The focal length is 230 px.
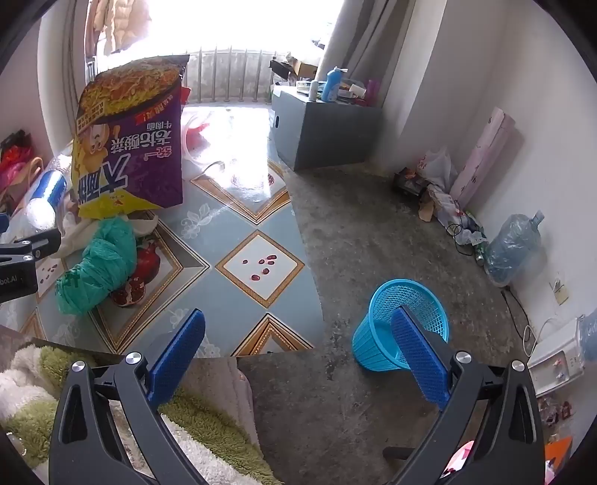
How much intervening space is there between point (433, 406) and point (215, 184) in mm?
868

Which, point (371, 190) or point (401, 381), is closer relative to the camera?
point (401, 381)

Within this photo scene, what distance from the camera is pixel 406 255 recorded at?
3.072ft

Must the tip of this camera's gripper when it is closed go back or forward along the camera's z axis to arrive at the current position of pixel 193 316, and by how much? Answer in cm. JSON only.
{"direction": "back", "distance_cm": 3.1}

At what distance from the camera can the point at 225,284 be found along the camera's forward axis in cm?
22.5

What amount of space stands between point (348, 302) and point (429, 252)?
54.5 cm

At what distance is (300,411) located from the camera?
1.661ft

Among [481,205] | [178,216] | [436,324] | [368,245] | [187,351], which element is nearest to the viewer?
[187,351]

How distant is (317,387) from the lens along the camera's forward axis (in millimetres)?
557

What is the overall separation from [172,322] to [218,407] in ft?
0.33

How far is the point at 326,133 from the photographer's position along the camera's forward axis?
108.8 cm

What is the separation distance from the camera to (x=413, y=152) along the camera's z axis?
123.8 centimetres

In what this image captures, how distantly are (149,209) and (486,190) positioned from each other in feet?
5.63

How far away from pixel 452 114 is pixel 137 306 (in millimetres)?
1693

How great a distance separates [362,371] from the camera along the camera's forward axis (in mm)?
604

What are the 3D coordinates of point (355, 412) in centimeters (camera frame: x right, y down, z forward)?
(17.0, 47.5, 51.8)

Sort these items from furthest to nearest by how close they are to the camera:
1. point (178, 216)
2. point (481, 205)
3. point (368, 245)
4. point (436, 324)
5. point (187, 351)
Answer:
point (481, 205)
point (368, 245)
point (436, 324)
point (178, 216)
point (187, 351)

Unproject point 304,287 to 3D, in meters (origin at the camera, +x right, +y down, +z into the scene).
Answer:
(0.009, 0.042, 0.237)

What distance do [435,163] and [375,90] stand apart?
59.1 centimetres

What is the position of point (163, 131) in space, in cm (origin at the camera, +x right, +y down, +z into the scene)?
(-16.2, -14.1, 22.1)

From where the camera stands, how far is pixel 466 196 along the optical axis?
1166mm

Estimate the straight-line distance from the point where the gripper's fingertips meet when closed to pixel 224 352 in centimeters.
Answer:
10.2

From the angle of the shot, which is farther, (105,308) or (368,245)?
(368,245)

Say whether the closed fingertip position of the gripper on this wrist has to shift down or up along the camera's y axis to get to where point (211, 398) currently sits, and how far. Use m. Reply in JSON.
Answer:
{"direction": "down", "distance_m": 0.122}

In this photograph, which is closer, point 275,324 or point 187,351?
point 187,351

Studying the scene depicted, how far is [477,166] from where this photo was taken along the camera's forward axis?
3.288 feet

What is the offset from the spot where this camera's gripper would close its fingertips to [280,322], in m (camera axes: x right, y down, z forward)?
(-0.016, 0.036, 0.080)
